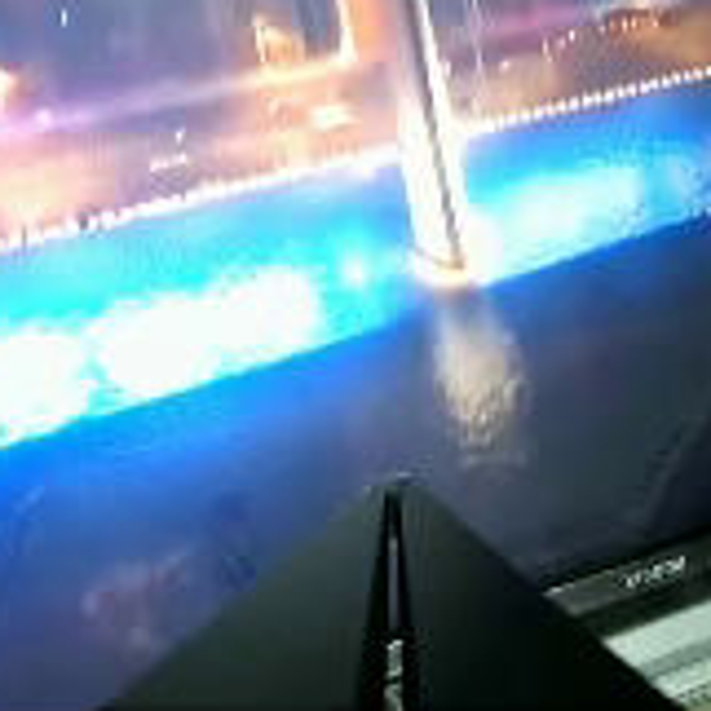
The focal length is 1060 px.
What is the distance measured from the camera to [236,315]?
339 millimetres

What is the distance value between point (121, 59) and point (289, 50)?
54mm

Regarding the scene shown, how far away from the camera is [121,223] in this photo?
32.4 centimetres

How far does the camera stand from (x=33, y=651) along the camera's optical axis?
32.5 cm

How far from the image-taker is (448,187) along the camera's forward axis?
1.192ft

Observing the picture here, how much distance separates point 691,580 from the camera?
1.372 feet

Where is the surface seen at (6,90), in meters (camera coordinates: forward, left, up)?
(0.310, 0.102, 0.077)

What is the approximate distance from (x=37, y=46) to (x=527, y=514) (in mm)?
228

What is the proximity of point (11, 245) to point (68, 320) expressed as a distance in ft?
0.090

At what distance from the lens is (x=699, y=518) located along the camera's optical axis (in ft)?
1.368

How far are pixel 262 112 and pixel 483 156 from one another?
0.080m

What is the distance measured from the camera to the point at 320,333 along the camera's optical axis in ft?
1.149

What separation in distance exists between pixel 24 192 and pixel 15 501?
0.092 metres

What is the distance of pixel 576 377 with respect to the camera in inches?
15.33

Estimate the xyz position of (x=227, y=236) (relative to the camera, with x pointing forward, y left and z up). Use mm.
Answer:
(336, 40, 38)

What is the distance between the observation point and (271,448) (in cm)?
34.7

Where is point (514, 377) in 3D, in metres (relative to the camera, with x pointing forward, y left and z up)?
(0.379, -0.057, -0.008)

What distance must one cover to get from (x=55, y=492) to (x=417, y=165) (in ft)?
0.519
